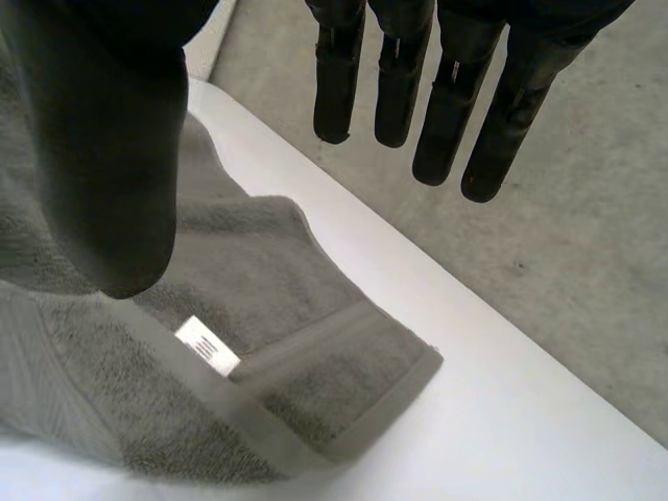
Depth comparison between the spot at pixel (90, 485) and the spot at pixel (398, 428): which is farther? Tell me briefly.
The spot at pixel (398, 428) is further away.
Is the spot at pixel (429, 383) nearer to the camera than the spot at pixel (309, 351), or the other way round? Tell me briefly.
The spot at pixel (309, 351) is closer to the camera.
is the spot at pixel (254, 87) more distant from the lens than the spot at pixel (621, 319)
yes
